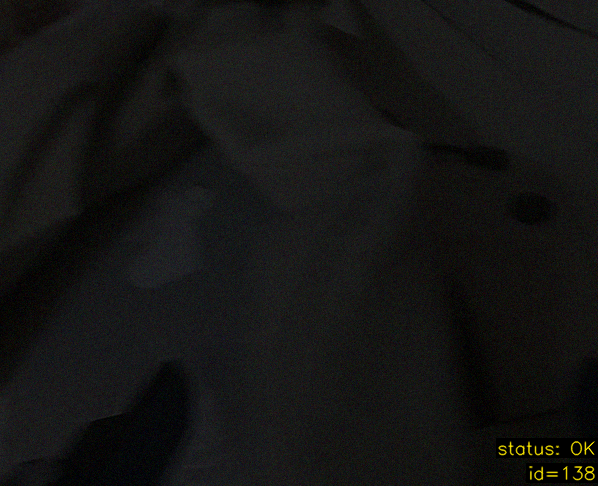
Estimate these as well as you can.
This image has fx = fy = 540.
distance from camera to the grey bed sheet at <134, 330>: 19.2 cm
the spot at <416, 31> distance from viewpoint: 26.2 cm
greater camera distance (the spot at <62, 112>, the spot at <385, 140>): the spot at <62, 112>
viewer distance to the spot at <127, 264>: 21.8 cm
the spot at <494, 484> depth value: 10.8 cm
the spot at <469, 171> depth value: 18.4 cm
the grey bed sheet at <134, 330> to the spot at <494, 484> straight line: 13.6 cm
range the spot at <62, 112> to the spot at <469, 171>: 16.8 cm
